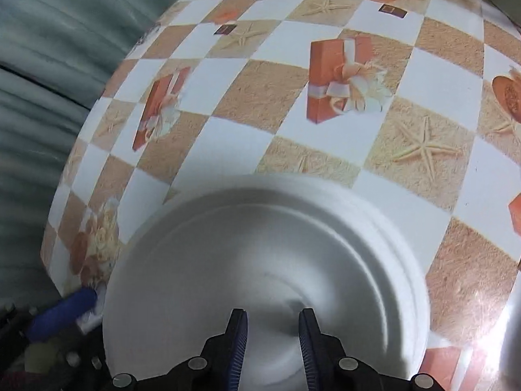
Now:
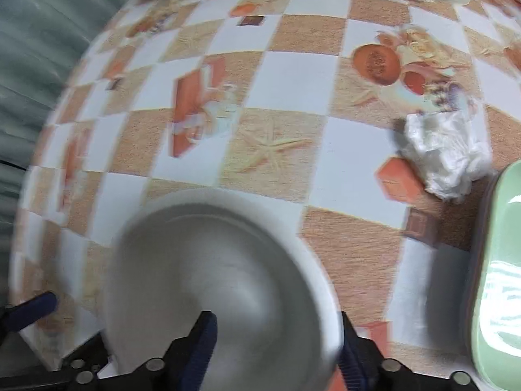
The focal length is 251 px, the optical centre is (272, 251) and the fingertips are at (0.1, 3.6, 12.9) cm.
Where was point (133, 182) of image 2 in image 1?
[250, 135]
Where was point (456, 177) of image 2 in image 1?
out of view
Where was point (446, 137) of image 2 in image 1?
out of view
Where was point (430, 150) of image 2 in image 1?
out of view
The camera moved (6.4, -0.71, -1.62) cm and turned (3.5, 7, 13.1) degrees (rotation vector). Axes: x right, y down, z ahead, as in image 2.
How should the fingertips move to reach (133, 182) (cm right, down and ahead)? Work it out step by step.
Match in image 1: (250, 135)
Lens distortion: too large to triangulate
Depth by eye ≈ 18.2 cm
Right of the camera ≈ -11.6 cm
Down from the camera ≈ -5.8 cm
Offset = (right, down, depth) - fingertips = (-11.6, -5.8, 18.2) - (0.1, 3.6, 12.9) = (-11.7, -9.4, 5.3) cm
Would the fingertips close on that exact spot? no
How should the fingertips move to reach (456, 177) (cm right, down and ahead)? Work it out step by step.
Match in image 1: out of view, so can't triangulate
Depth by eye ≈ 11.6 cm
Right of the camera ≈ 11.0 cm
Down from the camera ≈ -4.4 cm
Offset = (right, down, depth) - fingertips = (11.0, -4.4, 11.6) - (0.1, 3.6, 12.9) = (10.9, -8.0, -1.3) cm
Would the fingertips close on that exact spot? no
